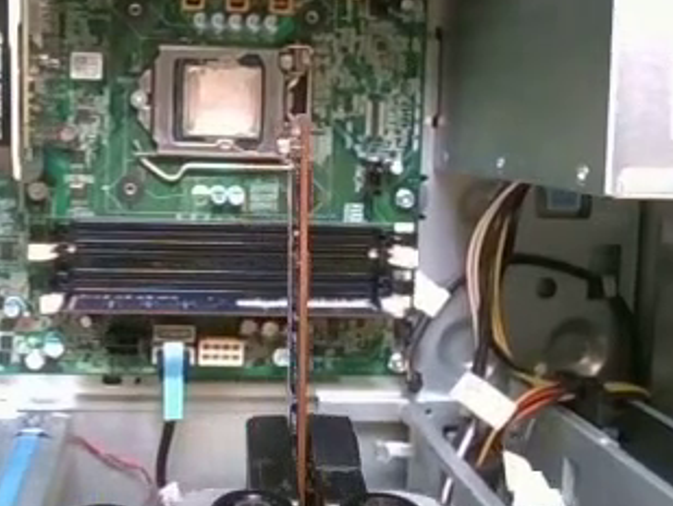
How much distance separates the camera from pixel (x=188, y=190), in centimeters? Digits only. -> 36.4
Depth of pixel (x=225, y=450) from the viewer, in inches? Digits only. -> 15.7
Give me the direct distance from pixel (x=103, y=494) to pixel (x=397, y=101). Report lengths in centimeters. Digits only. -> 22.0
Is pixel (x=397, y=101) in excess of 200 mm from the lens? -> Yes.
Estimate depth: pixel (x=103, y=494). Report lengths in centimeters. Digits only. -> 39.1
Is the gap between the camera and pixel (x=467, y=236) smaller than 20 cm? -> No.
